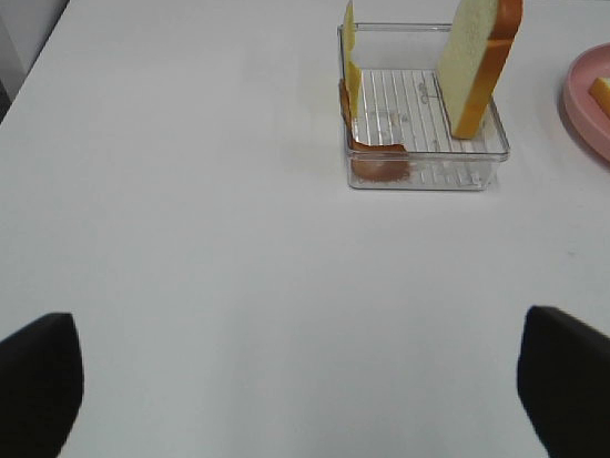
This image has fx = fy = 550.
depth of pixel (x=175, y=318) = 0.396 meters
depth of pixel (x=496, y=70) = 0.460 meters
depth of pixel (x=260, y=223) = 0.453 meters
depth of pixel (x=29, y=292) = 0.405 meters
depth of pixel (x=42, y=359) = 0.104 meters
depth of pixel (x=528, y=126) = 0.538 meters
